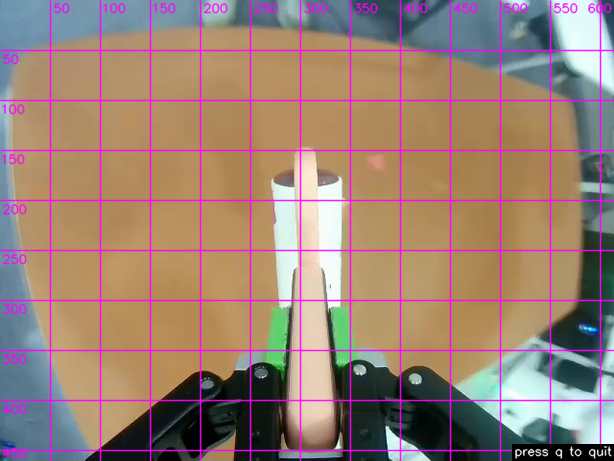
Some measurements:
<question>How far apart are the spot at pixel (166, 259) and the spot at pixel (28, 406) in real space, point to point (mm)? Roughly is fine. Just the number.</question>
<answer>1310</answer>
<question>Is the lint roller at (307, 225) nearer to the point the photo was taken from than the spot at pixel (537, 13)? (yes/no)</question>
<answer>Yes.</answer>
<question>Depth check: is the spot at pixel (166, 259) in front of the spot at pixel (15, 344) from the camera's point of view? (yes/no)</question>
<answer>Yes.</answer>
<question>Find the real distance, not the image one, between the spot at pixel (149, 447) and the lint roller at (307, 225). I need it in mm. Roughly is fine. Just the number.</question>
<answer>122</answer>
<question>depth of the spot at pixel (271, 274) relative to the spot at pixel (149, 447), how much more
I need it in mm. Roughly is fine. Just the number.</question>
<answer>341</answer>
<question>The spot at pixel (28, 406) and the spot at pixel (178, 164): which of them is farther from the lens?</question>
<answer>spot at pixel (28, 406)</answer>
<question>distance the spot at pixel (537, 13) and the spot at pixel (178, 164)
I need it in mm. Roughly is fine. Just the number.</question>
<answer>2903</answer>
